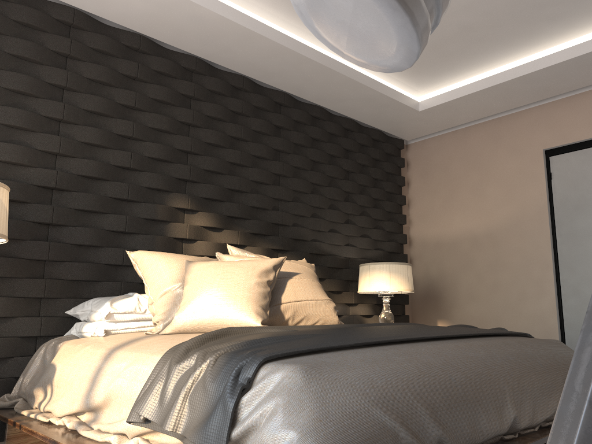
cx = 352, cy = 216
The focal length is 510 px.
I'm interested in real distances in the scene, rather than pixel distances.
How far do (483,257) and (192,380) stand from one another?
3.58 m

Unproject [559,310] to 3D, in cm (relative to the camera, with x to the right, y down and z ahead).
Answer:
(170, 76, 416)

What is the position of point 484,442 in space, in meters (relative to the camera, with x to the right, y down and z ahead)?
(0.42, 0.73, 1.64)

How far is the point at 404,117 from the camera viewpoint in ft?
15.5

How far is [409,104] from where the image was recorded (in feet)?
14.7

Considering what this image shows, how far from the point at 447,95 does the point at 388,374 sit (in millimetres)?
3391

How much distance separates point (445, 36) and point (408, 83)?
2.56 feet

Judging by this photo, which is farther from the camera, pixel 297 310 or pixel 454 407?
pixel 297 310

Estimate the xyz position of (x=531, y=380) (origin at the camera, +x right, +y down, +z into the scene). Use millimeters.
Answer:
(670, 614, 1905)

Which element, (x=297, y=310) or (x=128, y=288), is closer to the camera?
(x=297, y=310)

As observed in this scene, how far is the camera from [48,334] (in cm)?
268

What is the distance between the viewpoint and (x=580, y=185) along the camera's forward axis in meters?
4.19

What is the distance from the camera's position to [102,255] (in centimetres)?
295

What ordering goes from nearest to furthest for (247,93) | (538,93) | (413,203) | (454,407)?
(454,407)
(247,93)
(538,93)
(413,203)

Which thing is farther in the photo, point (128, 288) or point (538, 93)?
point (538, 93)

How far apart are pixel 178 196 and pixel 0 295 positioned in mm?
1133

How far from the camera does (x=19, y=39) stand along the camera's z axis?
277 centimetres

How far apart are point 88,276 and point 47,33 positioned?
4.61 ft

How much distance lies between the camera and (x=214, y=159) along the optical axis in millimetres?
3571

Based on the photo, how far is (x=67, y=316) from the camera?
2767 millimetres

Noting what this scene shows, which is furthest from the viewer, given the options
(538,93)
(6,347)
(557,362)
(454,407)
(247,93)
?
(538,93)

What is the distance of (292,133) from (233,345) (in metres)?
2.83

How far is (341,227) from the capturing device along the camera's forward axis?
14.7 ft
